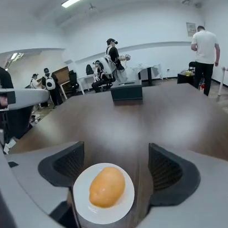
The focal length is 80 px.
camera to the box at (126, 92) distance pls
0.51m
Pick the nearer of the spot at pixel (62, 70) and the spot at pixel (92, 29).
The spot at pixel (92, 29)
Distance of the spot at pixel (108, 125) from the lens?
0.40m
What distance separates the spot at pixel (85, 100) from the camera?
0.73m
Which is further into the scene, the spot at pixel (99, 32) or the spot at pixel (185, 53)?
The spot at pixel (99, 32)
